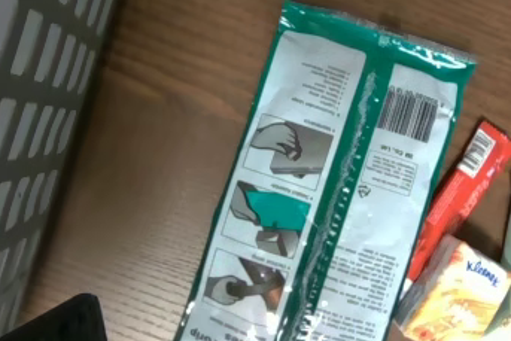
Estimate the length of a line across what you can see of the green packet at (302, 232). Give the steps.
True size ≈ 13.1 cm
Edges: (219, 205), (406, 266)
Apparent size = sqrt((406 - 219)^2 + (266 - 205)^2) = 197 px
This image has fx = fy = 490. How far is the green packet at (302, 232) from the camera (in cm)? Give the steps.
Depth = focal length * true size / apparent size = 490 * 13.1 / 197 = 32.6 cm
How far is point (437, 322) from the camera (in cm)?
31.4
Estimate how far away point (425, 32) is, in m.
0.35
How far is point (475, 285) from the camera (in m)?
0.32
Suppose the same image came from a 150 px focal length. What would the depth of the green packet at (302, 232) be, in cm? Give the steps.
Depth = focal length * true size / apparent size = 150 * 13.1 / 197 = 10.0 cm
